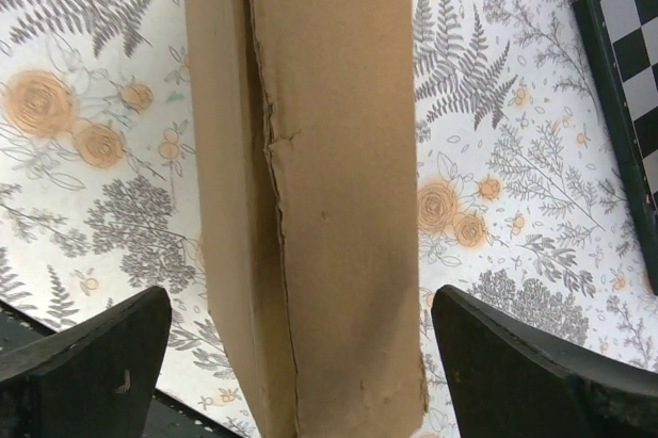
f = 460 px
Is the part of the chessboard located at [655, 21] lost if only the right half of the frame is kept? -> No
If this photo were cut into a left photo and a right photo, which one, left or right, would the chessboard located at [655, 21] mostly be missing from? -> Left
